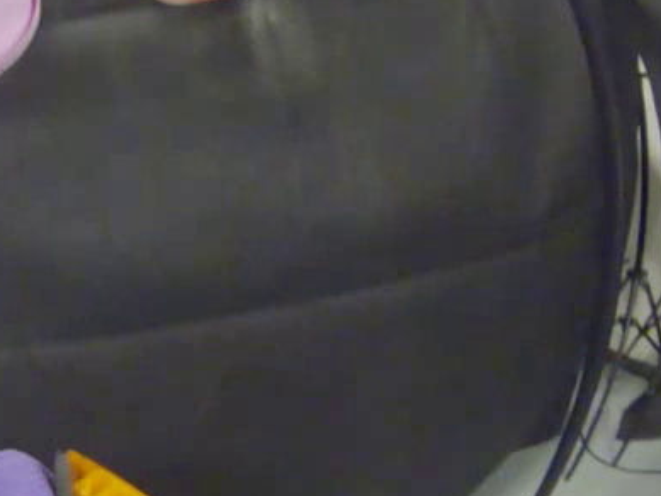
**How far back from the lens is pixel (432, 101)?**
57.2 cm.

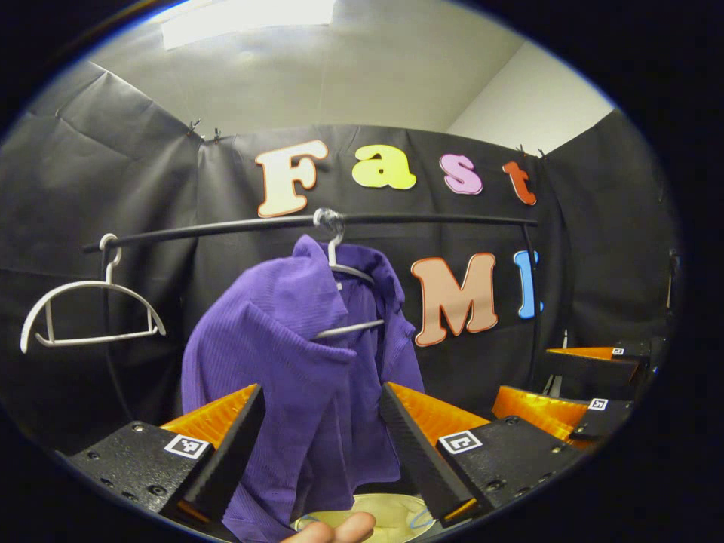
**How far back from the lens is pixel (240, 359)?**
16.5 cm.

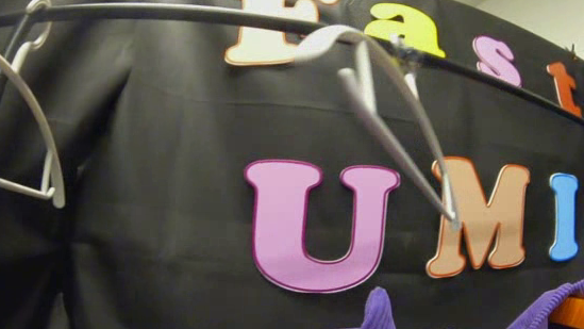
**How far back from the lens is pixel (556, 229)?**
71.8 cm.

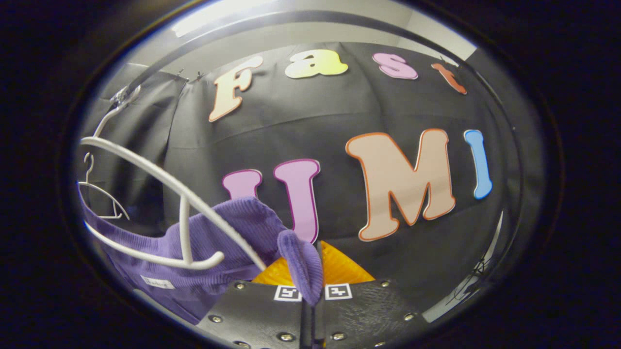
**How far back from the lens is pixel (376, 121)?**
37.4 cm.

